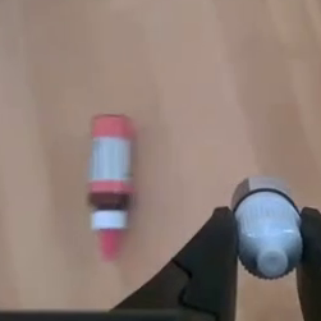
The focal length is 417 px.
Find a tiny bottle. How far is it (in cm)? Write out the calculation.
Location: (264, 227)
Edge pixels: (238, 231), (299, 224)
Size in the image = √((299 - 238)² + (231 - 224)²) = 61 px
Physical size ≈ 1.4 cm
Depth = focal length · physical size / size in the image = 417 · 1.4 / 61 = 9.6 cm
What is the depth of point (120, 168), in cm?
34.1
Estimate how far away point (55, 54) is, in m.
0.410
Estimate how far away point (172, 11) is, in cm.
40.2
